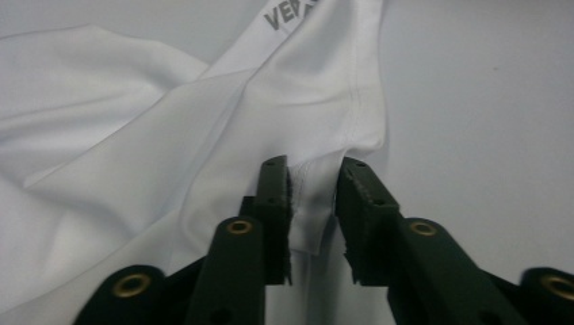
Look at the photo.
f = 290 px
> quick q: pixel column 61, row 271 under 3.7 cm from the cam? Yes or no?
no
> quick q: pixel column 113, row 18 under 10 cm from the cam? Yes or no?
no
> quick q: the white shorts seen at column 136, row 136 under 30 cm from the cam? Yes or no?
yes
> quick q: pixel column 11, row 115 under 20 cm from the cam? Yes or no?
yes
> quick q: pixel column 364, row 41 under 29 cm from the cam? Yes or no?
yes
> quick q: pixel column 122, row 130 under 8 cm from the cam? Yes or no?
no
